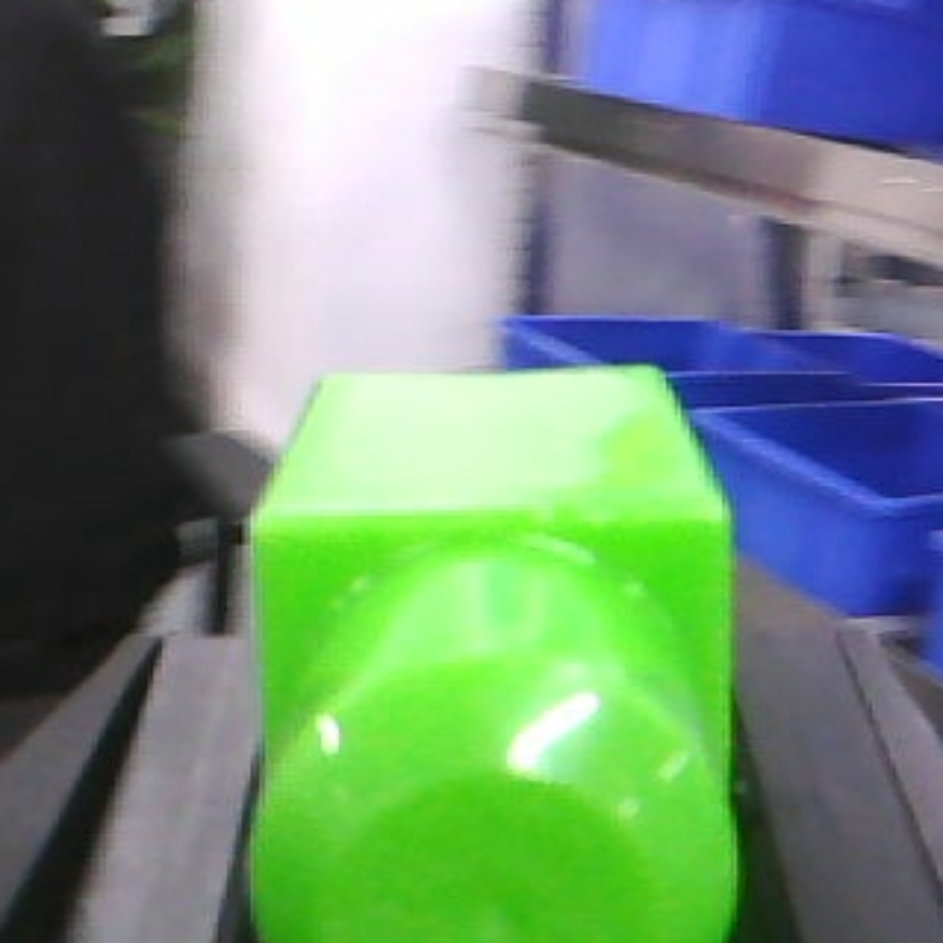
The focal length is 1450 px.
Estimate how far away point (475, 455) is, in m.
0.096
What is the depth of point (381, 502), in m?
0.088
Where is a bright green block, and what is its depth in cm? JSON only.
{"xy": [493, 705], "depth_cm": 7.8}
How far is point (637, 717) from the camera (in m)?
0.078
